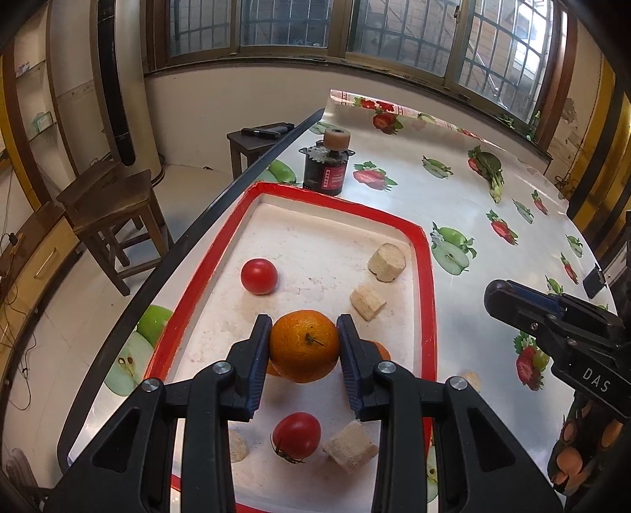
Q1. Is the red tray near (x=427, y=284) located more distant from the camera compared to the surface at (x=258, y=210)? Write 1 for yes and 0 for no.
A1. 0

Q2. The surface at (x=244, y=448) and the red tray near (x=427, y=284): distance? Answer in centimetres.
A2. 21

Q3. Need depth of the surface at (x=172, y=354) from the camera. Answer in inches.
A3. 6

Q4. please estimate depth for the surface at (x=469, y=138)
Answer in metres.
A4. 0.46

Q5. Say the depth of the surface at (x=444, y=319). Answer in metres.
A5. 0.22

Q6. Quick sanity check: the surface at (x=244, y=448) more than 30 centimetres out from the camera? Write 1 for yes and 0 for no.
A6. 0

